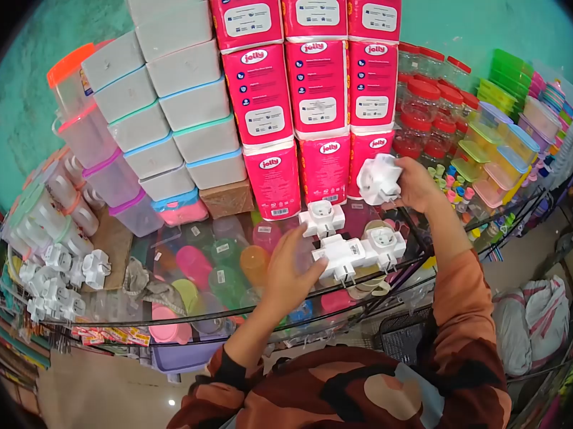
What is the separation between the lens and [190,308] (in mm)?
466

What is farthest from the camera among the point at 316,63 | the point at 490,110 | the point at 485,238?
the point at 485,238

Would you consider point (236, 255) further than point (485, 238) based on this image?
No

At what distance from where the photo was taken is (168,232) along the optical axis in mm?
526

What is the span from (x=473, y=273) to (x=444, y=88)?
484 mm

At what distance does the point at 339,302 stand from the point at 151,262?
56.7 cm

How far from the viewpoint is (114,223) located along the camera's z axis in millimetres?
488

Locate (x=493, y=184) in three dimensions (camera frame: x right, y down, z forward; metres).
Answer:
(0.590, -0.093, 0.416)

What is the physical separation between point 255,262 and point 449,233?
0.39 meters

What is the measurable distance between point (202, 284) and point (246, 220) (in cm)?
20.5

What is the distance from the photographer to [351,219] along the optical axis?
539 mm

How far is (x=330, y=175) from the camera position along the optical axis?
0.42 metres

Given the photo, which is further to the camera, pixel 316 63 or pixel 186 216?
pixel 186 216

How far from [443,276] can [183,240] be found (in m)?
0.58

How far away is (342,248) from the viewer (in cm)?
36.2

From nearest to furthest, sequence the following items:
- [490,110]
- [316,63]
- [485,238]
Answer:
[316,63] → [490,110] → [485,238]

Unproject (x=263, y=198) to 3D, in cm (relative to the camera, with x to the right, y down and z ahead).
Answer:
(-4.5, -3.1, 43.9)

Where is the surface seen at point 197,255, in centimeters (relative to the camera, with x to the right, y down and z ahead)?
(-21.4, 9.6, 48.9)

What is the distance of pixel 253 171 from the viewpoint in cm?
38.9

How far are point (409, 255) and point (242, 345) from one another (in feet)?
1.19

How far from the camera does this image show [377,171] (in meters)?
0.34

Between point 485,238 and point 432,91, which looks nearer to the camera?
point 432,91

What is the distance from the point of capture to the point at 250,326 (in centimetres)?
27.9
